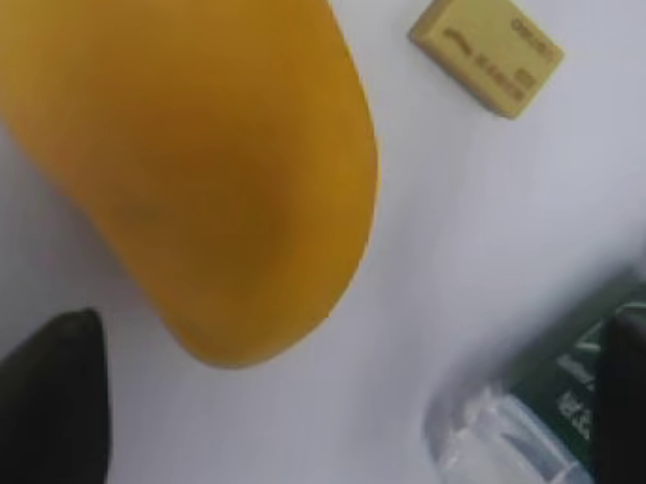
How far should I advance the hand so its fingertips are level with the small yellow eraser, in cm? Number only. 11
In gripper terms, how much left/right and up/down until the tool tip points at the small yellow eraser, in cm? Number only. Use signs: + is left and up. -3, 2
